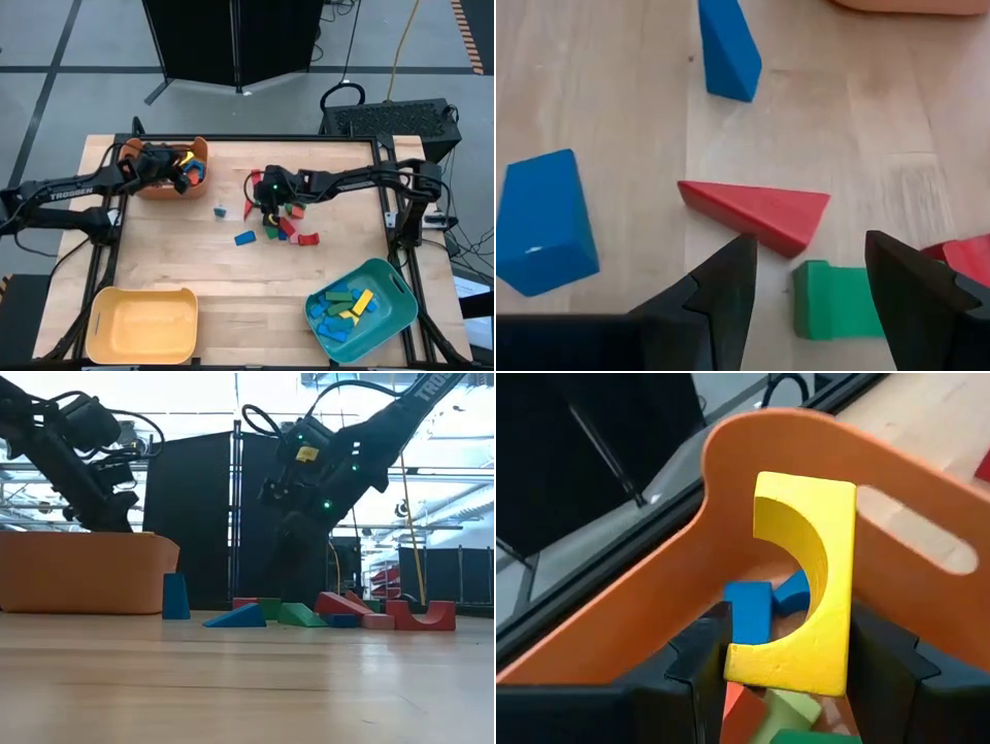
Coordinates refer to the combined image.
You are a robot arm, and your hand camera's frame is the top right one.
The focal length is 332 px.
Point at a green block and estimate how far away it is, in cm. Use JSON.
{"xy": [833, 301], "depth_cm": 13.8}
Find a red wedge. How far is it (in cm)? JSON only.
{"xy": [756, 212], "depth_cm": 13.5}
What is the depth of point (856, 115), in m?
0.194
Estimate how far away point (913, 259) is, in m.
0.081
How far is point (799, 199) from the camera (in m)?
0.139
